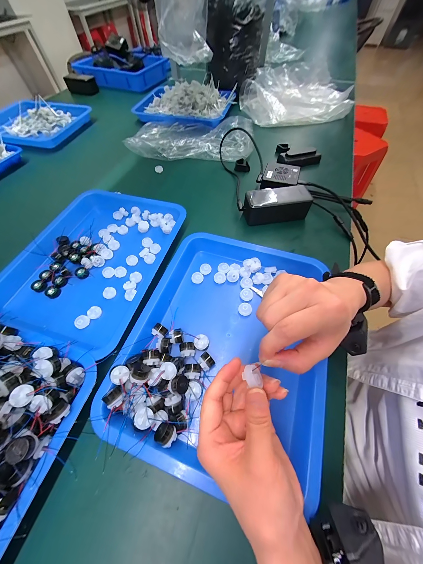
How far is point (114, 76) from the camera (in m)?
0.839
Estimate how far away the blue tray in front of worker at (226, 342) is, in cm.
29.4
